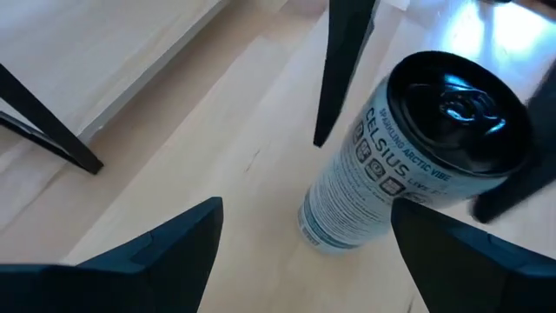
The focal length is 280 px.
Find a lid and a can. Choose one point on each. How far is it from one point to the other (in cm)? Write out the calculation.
Lid: at (460, 113), depth ≈ 9.8 cm
Can: at (437, 143), depth ≈ 9.2 cm
Offset in the image plane ≈ 1.6 cm
Depth offset = 9.8 − 9.2 = 0.6 cm
Distance = √(offset in the image plane² + depth offset²) = √(1.6² + 0.6²) = 1.7 cm
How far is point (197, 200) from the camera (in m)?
0.223
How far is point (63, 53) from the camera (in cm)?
20.9
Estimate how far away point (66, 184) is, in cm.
21.2
